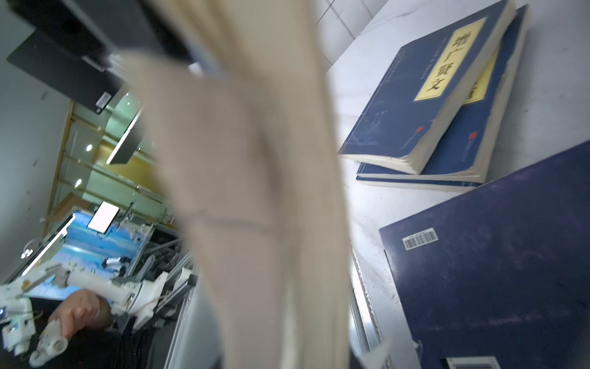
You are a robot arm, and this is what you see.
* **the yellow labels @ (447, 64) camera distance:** 9.0 in
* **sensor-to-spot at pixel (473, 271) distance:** 5.4 in
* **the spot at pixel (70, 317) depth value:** 23.5 in
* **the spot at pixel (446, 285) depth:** 5.7 in
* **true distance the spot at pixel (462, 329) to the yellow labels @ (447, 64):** 9.5 in
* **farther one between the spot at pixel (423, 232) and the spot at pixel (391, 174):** the spot at pixel (391, 174)
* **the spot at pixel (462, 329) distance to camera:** 5.1 in
